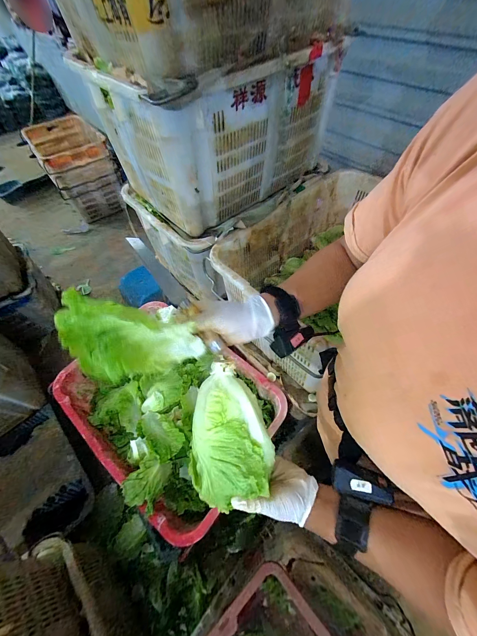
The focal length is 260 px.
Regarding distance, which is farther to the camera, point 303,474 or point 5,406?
point 5,406

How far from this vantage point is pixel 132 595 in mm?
861

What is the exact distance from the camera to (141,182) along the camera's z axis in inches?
30.25

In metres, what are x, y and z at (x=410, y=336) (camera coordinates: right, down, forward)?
(0.145, 0.015, 0.216)

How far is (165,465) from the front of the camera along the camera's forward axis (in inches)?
28.58

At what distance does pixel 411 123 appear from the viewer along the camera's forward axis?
3.359ft

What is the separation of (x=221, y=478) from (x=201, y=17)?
734 millimetres

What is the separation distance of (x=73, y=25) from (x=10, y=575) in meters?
1.21

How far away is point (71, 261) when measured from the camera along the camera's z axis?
184.4 cm

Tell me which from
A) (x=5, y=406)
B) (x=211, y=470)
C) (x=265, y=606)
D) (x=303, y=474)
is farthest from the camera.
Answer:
(x=5, y=406)

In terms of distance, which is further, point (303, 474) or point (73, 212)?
point (73, 212)

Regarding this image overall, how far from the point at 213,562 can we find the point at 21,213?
279.2 cm

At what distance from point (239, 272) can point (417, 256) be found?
63.6 cm

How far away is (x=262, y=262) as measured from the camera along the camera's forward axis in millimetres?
914

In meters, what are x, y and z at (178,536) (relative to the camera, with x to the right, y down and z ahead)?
(-0.147, 0.533, 0.627)

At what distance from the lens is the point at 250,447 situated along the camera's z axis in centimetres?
31.2

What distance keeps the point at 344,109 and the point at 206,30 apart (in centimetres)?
75.9

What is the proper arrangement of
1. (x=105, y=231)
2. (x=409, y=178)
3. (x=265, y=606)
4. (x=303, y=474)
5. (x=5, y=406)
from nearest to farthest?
(x=409, y=178), (x=303, y=474), (x=265, y=606), (x=5, y=406), (x=105, y=231)

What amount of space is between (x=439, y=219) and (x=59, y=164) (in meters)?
2.26

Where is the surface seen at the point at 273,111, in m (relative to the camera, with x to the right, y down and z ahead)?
(0.086, -0.508, 0.632)

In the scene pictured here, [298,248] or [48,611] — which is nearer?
[48,611]

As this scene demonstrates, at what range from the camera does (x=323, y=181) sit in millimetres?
891

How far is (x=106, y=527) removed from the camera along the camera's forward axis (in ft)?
3.23
